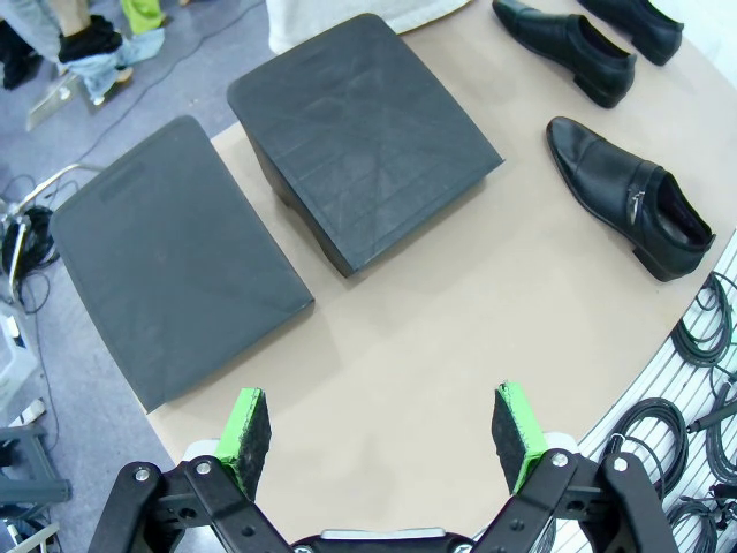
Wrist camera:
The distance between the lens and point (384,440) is 42 centimetres.
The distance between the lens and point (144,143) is 39 centimetres.
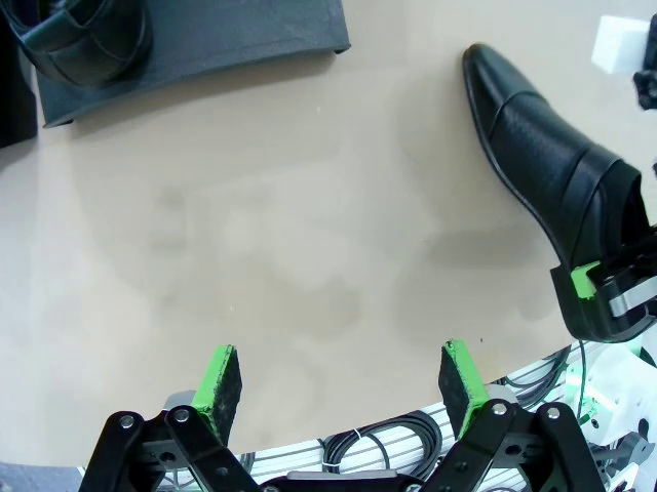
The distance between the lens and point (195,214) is 27 centimetres.
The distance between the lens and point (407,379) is 31 centimetres.
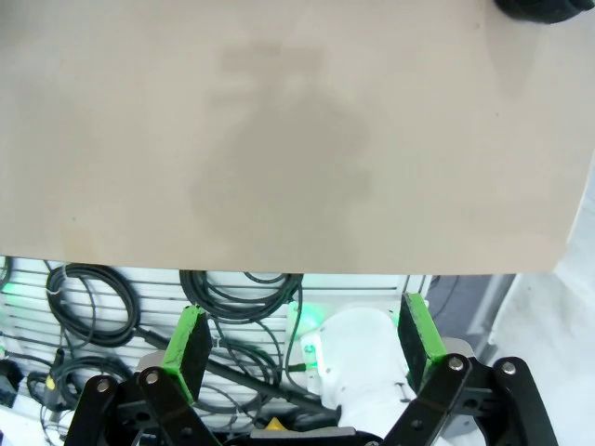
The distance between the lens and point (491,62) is 25 centimetres.
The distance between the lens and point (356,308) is 53 centimetres.
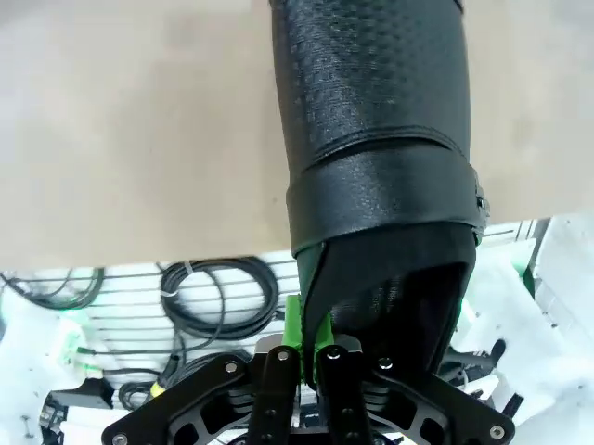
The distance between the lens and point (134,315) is 50 centimetres.
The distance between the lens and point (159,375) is 56 centimetres.
